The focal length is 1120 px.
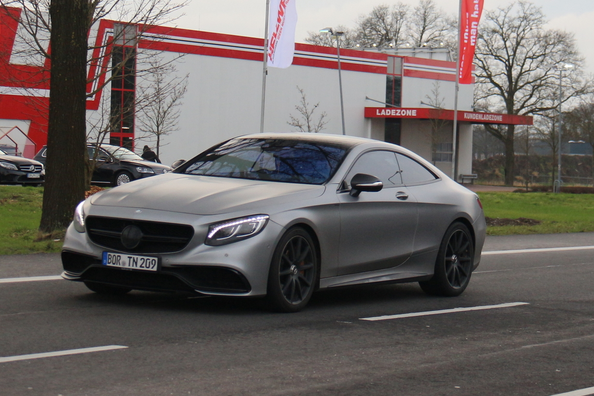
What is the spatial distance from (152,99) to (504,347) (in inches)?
1285

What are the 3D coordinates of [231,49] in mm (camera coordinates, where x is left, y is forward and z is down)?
(3243, 55996, -7394)

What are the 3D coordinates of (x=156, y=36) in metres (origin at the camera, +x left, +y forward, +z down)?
(5.48, 44.05, -6.32)

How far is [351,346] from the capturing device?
8.17 meters

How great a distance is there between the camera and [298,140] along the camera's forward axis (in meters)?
10.9

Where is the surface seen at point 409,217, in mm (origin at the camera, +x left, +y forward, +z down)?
(-1096, 10917, 187)

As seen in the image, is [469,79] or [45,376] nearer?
[45,376]

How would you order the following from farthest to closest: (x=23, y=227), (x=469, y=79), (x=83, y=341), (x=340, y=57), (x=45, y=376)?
1. (x=340, y=57)
2. (x=469, y=79)
3. (x=23, y=227)
4. (x=83, y=341)
5. (x=45, y=376)

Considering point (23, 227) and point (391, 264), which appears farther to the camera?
point (23, 227)

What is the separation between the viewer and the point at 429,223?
1119cm

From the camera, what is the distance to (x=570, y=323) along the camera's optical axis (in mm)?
9928

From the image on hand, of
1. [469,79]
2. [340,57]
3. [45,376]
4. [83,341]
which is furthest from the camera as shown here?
[340,57]

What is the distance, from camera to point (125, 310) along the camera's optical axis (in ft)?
30.9

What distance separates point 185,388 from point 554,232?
58.7 feet

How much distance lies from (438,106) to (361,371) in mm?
61896

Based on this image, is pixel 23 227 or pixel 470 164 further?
pixel 470 164

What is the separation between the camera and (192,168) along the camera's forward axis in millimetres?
10837

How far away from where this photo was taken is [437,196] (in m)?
11.4

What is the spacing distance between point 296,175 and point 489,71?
64886 mm

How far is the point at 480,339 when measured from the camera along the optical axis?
8.83 meters

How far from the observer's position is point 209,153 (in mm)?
11032

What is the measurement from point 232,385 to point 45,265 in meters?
6.49

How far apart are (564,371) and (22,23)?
22.8m
